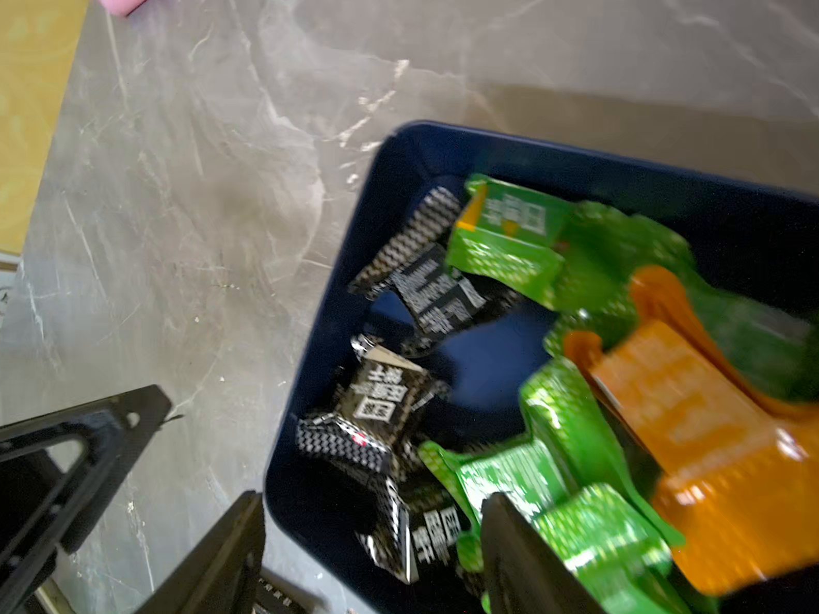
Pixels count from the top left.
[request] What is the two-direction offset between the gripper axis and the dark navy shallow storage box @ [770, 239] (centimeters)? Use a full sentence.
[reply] The in-plane displacement from the gripper axis to the dark navy shallow storage box @ [770, 239] amounts to 14.6 centimeters to the right and 5.4 centimeters up.
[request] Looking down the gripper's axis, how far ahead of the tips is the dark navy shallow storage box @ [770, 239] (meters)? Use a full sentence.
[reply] The remaining forward travel before the fingers are even with the dark navy shallow storage box @ [770, 239] is 0.061 meters.
